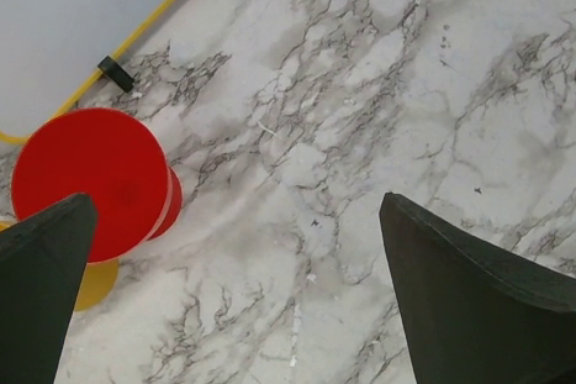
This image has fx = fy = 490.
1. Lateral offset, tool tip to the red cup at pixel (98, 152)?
8.1 centimeters to the left
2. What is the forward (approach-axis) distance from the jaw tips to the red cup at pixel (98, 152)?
8.4 centimeters
